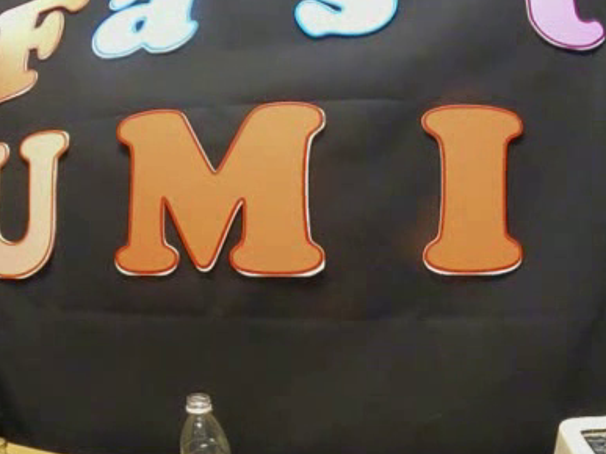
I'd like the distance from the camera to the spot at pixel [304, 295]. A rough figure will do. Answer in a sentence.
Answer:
Its depth is about 78 cm.
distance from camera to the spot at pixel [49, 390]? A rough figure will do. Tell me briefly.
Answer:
Estimated at 84 cm.
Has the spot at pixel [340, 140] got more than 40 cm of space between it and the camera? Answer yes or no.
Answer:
yes
